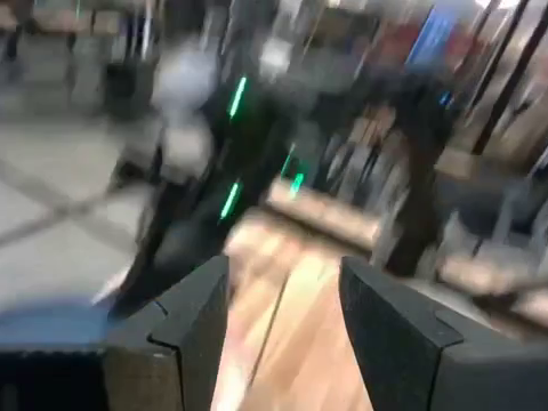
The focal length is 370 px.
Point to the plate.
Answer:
(37, 325)

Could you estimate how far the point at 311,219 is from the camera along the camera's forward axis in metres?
0.922

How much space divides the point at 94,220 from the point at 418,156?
7.622 feet

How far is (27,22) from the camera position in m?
3.174

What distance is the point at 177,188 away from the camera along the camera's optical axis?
0.283 m

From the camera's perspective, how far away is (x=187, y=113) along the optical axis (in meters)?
0.258

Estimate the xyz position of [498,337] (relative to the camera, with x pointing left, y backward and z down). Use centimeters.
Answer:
(-3.8, -6.4, 2.2)

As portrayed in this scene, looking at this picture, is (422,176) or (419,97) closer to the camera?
(419,97)

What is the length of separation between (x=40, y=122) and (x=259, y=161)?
4096mm

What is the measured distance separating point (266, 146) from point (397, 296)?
22.4cm

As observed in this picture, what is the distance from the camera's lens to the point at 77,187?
2676 mm

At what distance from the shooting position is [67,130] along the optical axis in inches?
139.70

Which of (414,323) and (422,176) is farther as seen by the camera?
(422,176)

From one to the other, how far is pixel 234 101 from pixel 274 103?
4.3 cm

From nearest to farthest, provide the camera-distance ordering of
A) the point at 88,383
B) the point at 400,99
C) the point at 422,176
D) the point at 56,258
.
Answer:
1. the point at 88,383
2. the point at 400,99
3. the point at 422,176
4. the point at 56,258

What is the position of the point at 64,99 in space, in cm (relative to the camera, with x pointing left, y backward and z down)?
(225.2, -384.8, -113.6)

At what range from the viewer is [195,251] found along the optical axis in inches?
11.50

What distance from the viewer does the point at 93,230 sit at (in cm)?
229.8
